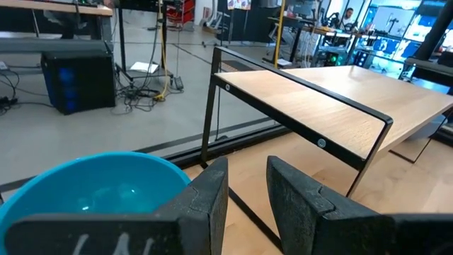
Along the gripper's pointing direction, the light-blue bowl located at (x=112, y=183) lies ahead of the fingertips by 12 cm.
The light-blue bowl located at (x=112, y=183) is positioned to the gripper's left.
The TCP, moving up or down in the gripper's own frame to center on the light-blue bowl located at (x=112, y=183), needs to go 9 cm down.
